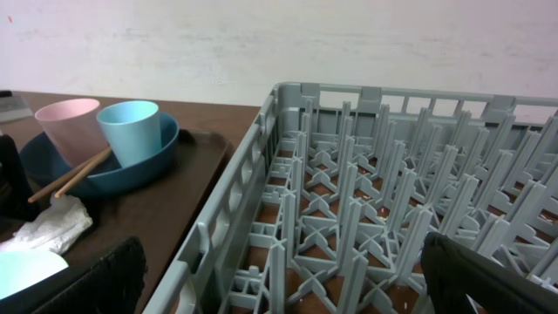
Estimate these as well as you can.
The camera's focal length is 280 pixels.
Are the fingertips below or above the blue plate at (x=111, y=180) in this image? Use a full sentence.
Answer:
The fingertips appear below the blue plate at (x=111, y=180) in the image.
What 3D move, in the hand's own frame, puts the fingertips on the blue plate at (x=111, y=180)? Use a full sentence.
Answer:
The gripper should go 0.20 metres left, 0.09 metres down and 0.22 metres forward.
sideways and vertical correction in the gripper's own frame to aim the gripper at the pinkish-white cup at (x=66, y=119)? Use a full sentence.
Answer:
It's 0.26 metres left and 0.03 metres down in the gripper's frame.
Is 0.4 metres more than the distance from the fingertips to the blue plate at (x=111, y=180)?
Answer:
yes
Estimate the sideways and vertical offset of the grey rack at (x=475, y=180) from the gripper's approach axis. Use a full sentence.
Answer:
It's 0.18 metres right and 0.05 metres down in the gripper's frame.
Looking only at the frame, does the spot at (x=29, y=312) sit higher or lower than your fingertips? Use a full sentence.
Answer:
In the frame, the spot at (x=29, y=312) appears lower than the fingertips.
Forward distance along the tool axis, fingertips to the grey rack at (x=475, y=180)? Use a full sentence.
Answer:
Ignoring sideways offset, the grey rack at (x=475, y=180) is ahead of the fingertips along the approach axis by 0.15 metres.
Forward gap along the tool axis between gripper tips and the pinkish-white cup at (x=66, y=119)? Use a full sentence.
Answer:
The axial distance from the jaws to the pinkish-white cup at (x=66, y=119) is 0.26 metres.
